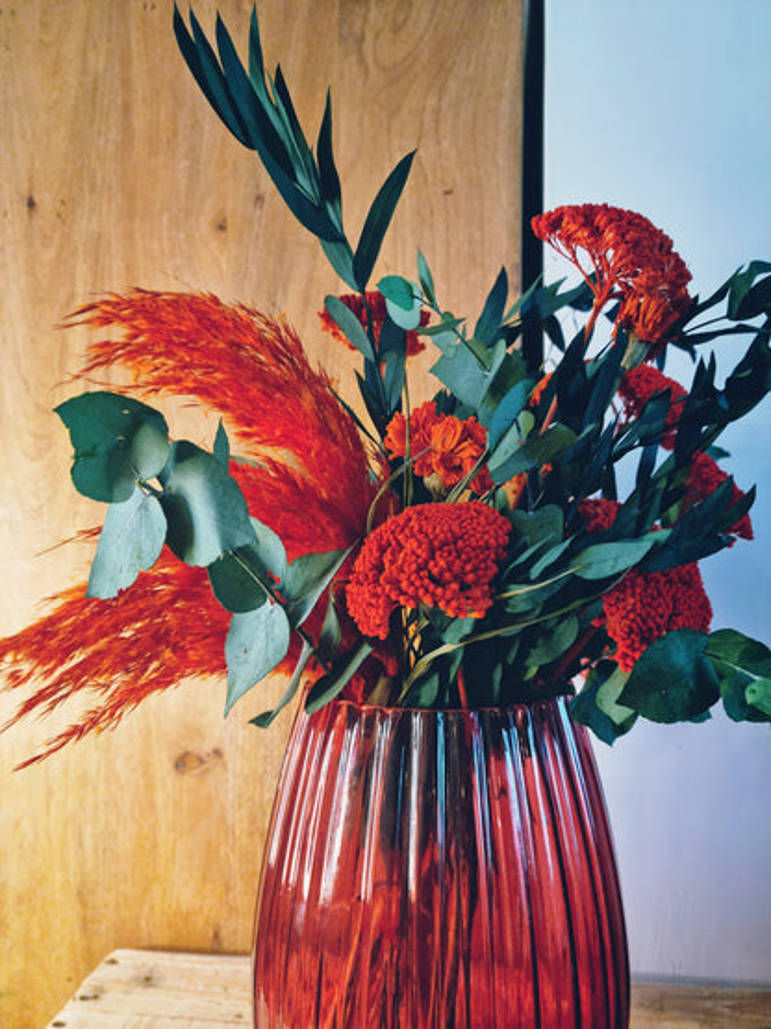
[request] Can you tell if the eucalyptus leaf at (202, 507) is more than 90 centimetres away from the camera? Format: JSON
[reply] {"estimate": false}
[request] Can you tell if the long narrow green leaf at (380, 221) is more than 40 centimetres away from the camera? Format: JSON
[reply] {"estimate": true}
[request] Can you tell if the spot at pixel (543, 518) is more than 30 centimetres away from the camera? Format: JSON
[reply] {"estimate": true}
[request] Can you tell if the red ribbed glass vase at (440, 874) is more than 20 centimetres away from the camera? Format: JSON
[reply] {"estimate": true}
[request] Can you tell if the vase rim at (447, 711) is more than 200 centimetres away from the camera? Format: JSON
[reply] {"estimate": false}
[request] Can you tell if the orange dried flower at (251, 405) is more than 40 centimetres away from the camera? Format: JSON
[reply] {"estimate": true}
